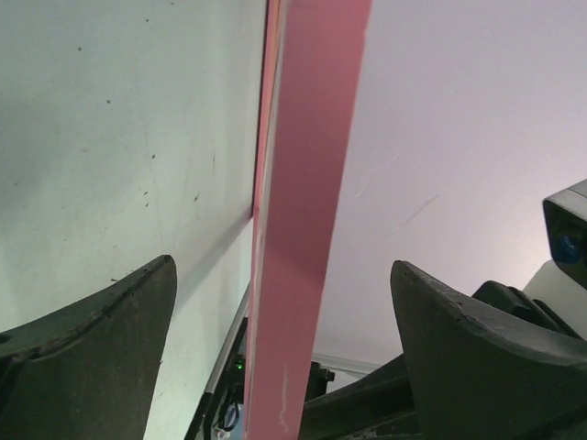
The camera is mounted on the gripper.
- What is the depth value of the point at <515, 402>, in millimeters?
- Looks like 67 mm.
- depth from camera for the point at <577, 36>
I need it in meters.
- Looks like 0.592 m.
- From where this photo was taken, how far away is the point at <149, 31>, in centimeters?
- 20.4 cm.
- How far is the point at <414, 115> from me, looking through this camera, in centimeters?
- 67.4 cm, roughly.
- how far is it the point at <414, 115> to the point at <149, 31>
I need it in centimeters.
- It comes to 55.4 cm.
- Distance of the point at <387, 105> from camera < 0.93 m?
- Yes.
